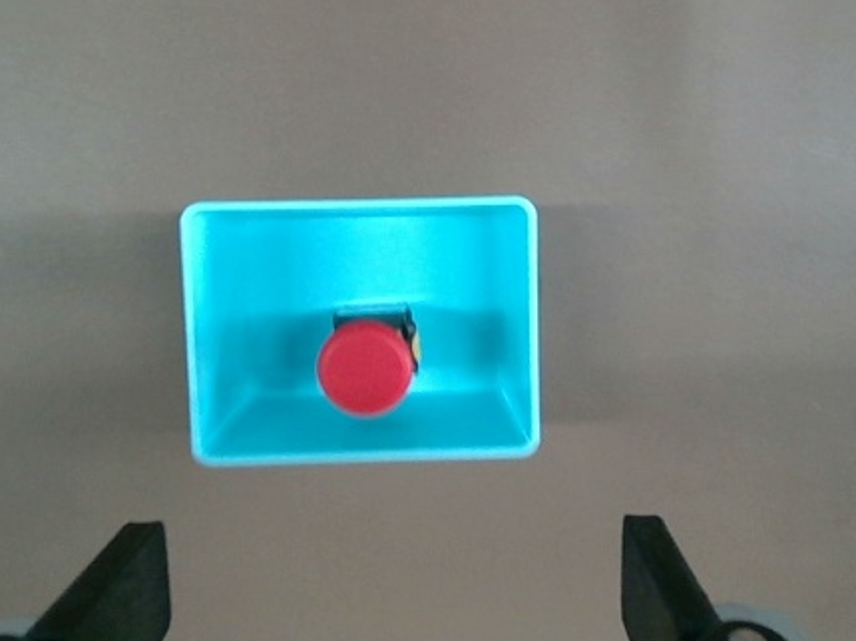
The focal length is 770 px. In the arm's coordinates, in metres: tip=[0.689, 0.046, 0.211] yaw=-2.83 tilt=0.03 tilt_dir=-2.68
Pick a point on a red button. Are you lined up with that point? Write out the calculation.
Red button: at (365, 361)
Where the gripper would land: (413, 371)
Gap right in the picture: about -0.019 m
Gap up in the picture: about 0.005 m
Picture right, in the arm's axes = (cos(yaw), sin(yaw)) = (cos(-2.83), sin(-2.83)) = (-0.952, -0.307)
Picture up, in the arm's axes = (-sin(yaw), cos(yaw)) = (0.307, -0.952)
Move = gap right * picture right + gap up * picture up = -0.019 * (-0.952, -0.307) + 0.005 * (0.307, -0.952) = (0.020, 0.001) m
Target = tip + move = (0.689, 0.046) + (0.020, 0.001) = (0.709, 0.047) m
Length of the move = sqrt(0.020^2 + 0.001^2) = 0.02002 m
Lined up (within 0.02 m)? 0.02002 >= 0.02, so no
